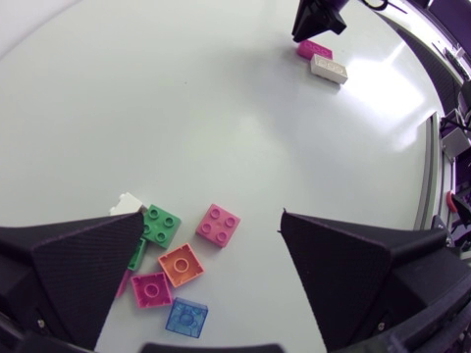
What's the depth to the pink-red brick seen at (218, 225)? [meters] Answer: That's 0.199 meters.
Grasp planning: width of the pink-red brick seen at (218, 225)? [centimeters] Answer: 3.1 centimeters, roughly.
